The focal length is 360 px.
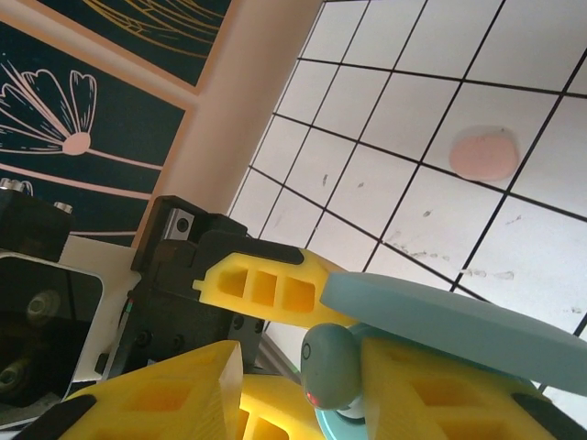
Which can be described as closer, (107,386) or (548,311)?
(107,386)

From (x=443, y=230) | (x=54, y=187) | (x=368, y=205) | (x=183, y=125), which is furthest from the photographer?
(x=183, y=125)

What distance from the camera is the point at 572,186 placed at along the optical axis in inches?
12.08

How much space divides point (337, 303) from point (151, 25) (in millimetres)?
601

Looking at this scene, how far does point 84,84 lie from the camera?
0.519m

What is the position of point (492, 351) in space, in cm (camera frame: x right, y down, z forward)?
(3.5, 2.2, 6.3)

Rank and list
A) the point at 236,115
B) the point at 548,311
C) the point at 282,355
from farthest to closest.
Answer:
the point at 236,115
the point at 282,355
the point at 548,311

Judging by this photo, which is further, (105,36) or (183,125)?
(183,125)

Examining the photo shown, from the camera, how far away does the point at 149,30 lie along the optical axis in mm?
540

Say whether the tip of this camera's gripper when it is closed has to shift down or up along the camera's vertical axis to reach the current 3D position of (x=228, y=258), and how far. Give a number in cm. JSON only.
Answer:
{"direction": "up", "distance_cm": 2.2}

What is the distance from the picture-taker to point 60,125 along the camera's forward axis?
1.699 ft

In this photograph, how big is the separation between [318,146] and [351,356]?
471mm

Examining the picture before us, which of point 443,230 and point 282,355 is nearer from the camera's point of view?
point 443,230

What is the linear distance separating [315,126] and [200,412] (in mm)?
520

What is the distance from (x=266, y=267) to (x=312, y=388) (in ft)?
0.165

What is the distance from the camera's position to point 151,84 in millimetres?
570

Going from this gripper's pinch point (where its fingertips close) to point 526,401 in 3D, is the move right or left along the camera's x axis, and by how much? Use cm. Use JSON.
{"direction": "right", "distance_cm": 3.7}

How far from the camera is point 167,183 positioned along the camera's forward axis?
64.2 centimetres

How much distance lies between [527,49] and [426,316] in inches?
15.93

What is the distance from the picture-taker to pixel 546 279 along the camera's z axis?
30.6 cm

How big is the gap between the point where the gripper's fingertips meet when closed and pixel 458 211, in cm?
32.7

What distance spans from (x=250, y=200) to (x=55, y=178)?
0.297 m

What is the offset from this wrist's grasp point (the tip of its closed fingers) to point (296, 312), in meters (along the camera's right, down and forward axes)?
(-0.001, -0.005, 0.026)

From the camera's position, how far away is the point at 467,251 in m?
0.355

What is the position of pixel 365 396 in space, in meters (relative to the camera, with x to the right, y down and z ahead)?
(0.017, 0.042, 0.087)

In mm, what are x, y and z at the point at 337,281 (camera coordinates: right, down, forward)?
(10, 13, 84)

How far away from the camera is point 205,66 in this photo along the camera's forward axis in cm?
60.8
